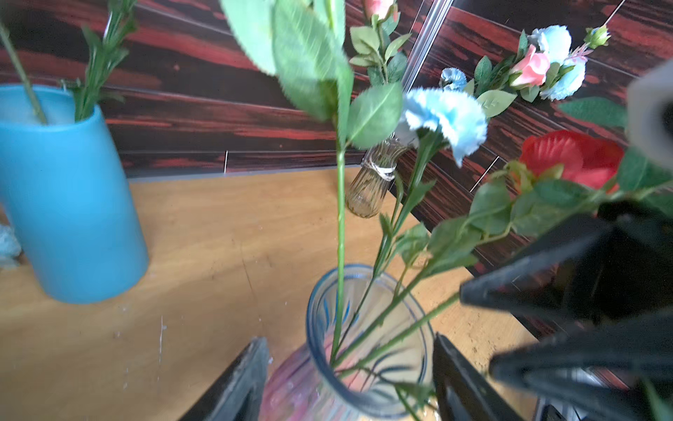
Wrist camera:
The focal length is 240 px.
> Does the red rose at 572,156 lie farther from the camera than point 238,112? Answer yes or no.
No.
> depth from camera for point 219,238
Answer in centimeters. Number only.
41.7
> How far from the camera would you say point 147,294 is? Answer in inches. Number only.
12.4
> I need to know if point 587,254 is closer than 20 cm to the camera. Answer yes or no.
Yes.
